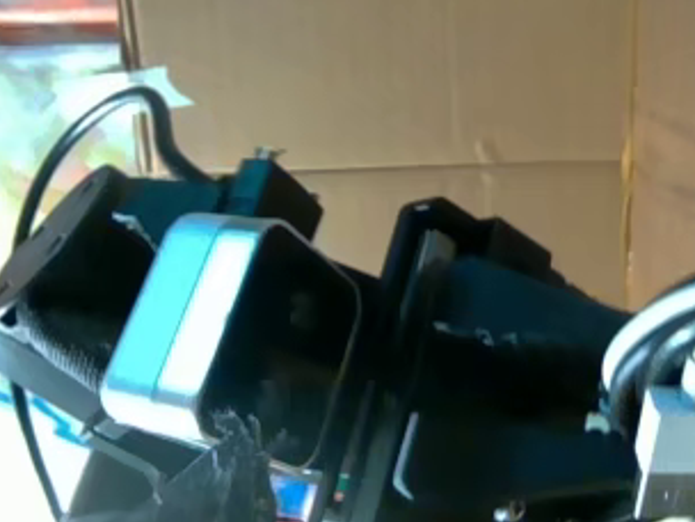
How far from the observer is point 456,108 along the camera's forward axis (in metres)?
0.88

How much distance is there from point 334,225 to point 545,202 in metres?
0.27

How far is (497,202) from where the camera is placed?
0.91 metres

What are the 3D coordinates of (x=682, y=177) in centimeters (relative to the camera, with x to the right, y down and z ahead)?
(32.5, -8.0, 67.7)

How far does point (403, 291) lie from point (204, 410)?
0.07m

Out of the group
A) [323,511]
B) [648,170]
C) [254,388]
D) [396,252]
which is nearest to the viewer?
[254,388]

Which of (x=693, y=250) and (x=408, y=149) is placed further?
(x=408, y=149)

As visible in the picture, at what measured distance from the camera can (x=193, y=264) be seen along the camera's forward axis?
147 millimetres

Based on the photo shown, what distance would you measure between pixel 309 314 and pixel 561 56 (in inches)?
30.45

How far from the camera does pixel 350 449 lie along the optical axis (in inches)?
7.17

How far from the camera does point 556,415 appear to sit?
0.539 ft

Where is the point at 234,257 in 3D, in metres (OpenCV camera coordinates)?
(-0.020, -0.001, 0.143)

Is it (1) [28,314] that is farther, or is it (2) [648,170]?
(2) [648,170]

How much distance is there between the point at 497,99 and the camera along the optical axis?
2.850 ft

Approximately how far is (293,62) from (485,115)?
0.24m

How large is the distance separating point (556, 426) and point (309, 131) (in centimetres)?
77.9

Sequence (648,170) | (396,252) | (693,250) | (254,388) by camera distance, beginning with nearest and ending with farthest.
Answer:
(254,388)
(396,252)
(693,250)
(648,170)

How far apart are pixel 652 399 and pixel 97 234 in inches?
6.07

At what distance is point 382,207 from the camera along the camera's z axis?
93.0 cm

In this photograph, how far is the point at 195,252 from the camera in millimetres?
148

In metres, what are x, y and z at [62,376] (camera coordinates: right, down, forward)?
(-0.077, 0.031, 0.223)

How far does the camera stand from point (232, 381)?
0.14 metres

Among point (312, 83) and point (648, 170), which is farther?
point (312, 83)
